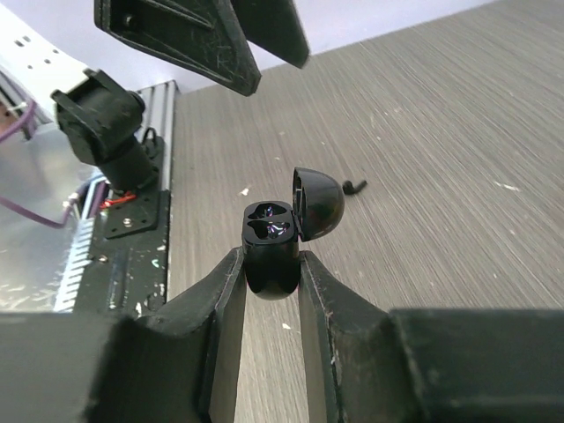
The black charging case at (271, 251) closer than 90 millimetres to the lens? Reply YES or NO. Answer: NO
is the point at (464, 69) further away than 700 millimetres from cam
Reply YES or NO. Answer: NO
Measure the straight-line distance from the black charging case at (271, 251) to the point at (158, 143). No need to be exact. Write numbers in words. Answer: four hundred eighty millimetres
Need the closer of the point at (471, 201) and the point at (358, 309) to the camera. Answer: the point at (358, 309)
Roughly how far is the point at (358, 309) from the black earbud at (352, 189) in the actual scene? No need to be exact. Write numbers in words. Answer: three hundred twenty-four millimetres
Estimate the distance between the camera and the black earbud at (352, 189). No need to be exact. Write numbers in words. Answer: three hundred ninety-five millimetres
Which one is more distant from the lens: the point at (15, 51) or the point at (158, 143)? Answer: the point at (158, 143)
